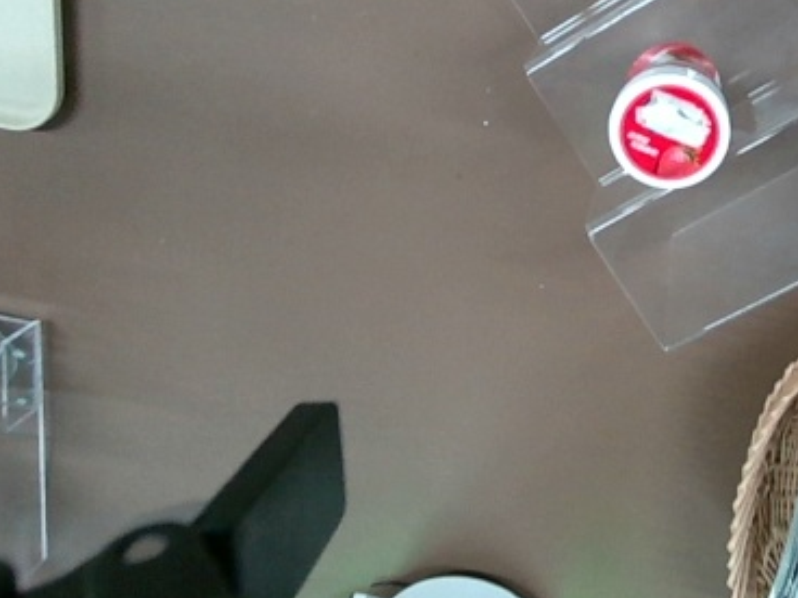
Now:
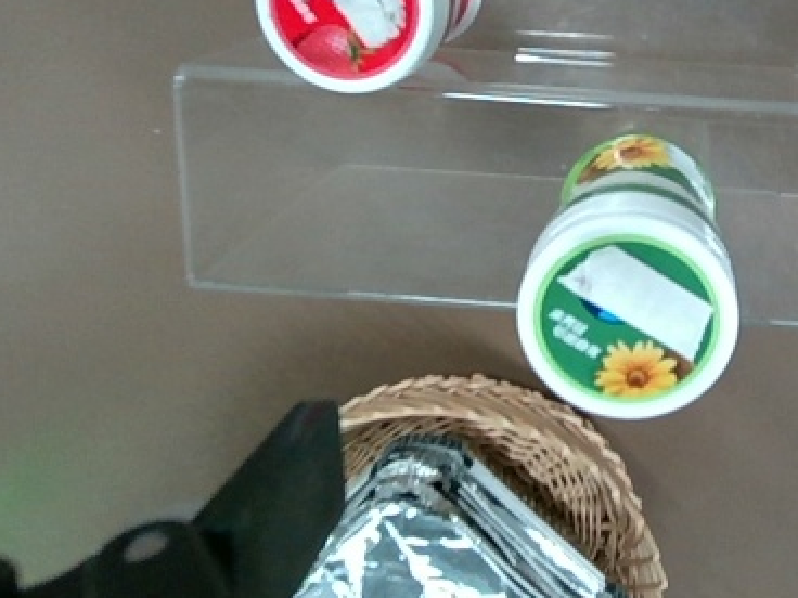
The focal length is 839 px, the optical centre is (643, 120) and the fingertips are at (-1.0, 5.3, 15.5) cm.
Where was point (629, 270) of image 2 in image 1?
out of view
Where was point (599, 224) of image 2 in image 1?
out of view
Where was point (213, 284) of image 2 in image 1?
[678, 343]
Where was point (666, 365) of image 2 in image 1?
out of view
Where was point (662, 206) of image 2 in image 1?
out of view
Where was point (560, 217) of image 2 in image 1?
out of view
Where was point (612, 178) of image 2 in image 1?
out of view
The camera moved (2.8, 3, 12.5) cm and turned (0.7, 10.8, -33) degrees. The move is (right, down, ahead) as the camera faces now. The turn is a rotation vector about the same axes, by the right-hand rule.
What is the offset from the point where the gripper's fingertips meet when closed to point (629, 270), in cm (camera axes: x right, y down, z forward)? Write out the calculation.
Match in image 1: out of view, so can't triangulate
Estimated depth ~ 20.1 cm
Right of the camera = (x - centre x) * depth / focal length = (629 - 643) * 20.1 / 839 = -0.3 cm
Down from the camera = (y - centre y) * depth / focal length = (270 - 120) * 20.1 / 839 = 3.6 cm
Offset = (right, down, depth) - fingertips = (-0.3, 3.6, 20.1) - (-1.0, 5.3, 15.5) = (0.7, -1.7, 4.6) cm
Between the fingers? no
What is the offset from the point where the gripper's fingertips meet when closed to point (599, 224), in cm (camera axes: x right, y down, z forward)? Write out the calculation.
Match in image 1: out of view, so can't triangulate
Estimated depth ~ 20.1 cm
Right of the camera = (x - centre x) * depth / focal length = (599 - 643) * 20.1 / 839 = -1.1 cm
Down from the camera = (y - centre y) * depth / focal length = (224 - 120) * 20.1 / 839 = 2.5 cm
Offset = (right, down, depth) - fingertips = (-1.1, 2.5, 20.1) - (-1.0, 5.3, 15.5) = (-0.1, -2.8, 4.6) cm
Between the fingers? no
